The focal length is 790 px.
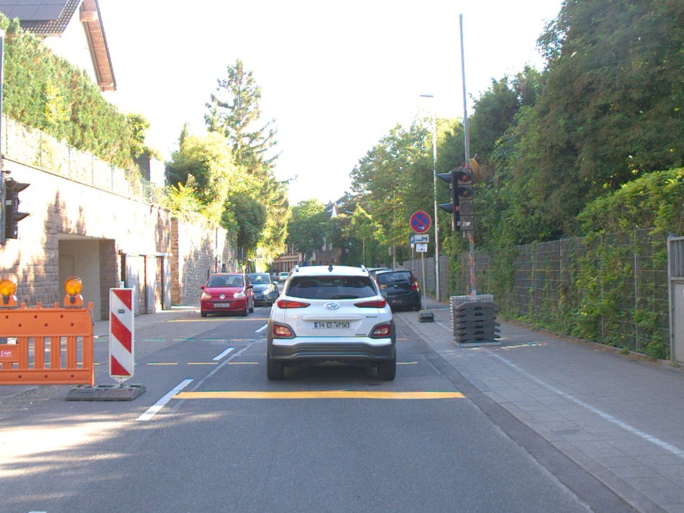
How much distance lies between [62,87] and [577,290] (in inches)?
619

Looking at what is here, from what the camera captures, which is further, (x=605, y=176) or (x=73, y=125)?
(x=73, y=125)

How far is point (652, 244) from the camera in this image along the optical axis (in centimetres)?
1221

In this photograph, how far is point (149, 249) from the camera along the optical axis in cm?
2923

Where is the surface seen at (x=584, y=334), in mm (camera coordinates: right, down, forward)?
(4596, 1418, 15210)

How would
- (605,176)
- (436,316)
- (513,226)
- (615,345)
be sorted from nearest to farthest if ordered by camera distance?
1. (615,345)
2. (605,176)
3. (513,226)
4. (436,316)

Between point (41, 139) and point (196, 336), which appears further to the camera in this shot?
point (41, 139)

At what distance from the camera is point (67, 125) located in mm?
23793

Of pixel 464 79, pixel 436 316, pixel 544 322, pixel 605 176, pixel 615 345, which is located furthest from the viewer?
pixel 436 316

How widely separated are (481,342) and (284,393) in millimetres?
5996

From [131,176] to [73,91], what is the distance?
8621 millimetres

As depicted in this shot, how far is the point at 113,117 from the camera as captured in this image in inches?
1121

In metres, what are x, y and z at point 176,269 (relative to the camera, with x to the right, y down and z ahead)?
(-7.28, 0.53, 34.56)

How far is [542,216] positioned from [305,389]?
37.3ft

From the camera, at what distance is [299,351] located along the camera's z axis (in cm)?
1027

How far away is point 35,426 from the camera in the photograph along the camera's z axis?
25.9 feet

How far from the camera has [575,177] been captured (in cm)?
1669

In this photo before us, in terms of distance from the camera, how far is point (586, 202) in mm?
16774

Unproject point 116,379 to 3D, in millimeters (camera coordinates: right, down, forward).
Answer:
(-3205, 1677, 11136)

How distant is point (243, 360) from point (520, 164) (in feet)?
25.4

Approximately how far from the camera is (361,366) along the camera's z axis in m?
10.8

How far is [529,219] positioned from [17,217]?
38.6 feet
